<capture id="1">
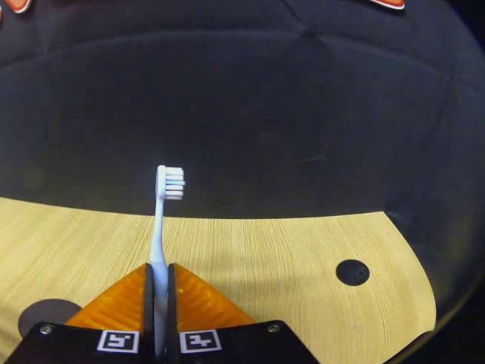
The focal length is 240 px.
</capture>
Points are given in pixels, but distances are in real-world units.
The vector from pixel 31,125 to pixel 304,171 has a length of 0.397 metres.
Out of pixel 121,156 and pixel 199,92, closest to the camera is pixel 199,92.
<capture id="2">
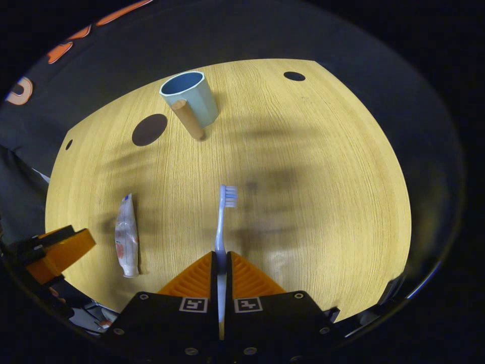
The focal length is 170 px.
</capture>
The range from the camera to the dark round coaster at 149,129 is 0.286 metres.
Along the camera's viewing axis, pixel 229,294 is 0.074 metres out.
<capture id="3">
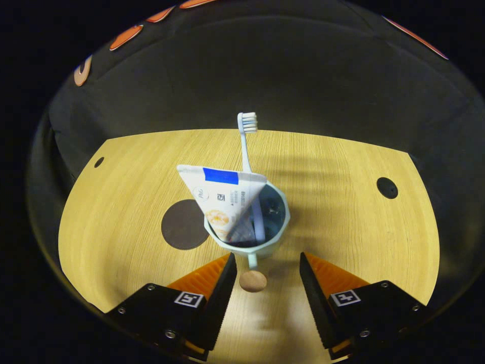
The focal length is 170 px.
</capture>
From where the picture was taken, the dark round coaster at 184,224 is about 0.271 metres away.
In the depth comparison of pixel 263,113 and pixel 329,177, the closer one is pixel 329,177.
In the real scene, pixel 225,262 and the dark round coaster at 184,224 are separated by 0.166 metres, point to point.
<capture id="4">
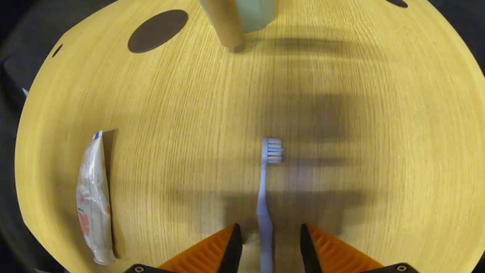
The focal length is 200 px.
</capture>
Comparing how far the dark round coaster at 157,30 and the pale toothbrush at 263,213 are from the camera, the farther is the dark round coaster.
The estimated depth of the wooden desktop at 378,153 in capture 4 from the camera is 0.127 metres.
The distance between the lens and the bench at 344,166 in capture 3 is 0.298 metres.
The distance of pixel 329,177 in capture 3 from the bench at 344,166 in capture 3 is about 0.057 metres.
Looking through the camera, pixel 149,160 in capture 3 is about 0.388 metres away.
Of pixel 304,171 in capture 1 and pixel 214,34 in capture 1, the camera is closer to pixel 214,34 in capture 1.
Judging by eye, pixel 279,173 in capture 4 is 0.138 metres from the camera.
